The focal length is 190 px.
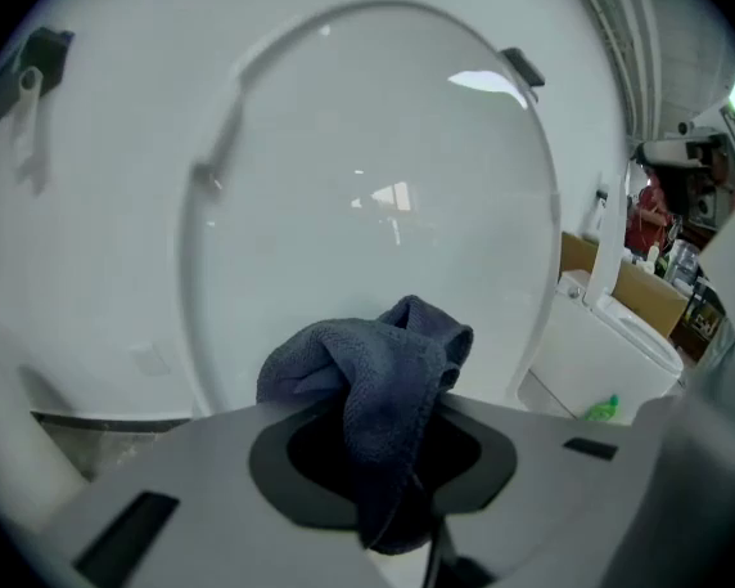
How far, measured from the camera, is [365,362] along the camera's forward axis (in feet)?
0.248

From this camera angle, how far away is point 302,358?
0.093 m

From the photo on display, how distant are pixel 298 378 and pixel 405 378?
0.186 feet

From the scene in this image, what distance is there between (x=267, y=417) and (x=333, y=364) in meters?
0.038

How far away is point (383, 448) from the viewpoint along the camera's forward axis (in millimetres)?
64

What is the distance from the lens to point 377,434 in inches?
2.59

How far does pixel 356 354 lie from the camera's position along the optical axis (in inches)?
3.11

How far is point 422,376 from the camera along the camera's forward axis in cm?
7.0

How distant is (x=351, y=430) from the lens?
0.225ft

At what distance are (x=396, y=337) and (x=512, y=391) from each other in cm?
34.0

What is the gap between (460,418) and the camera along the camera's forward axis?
6.3 centimetres

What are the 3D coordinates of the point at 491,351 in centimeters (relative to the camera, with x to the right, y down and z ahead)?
(17.0, 8.0, 23.1)

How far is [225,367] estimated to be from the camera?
0.148 m

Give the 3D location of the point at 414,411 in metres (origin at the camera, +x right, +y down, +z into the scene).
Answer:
(0.018, 0.046, 0.067)

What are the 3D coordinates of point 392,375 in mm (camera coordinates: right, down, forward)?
(10, 32, 73)
